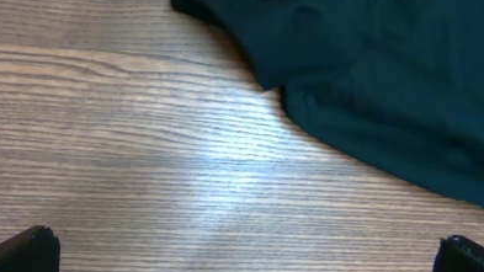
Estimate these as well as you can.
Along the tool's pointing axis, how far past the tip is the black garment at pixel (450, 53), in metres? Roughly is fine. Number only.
0.24
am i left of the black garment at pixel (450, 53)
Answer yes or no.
yes
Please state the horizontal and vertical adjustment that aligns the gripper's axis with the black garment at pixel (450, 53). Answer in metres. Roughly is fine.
0.17 right; 0.03 down
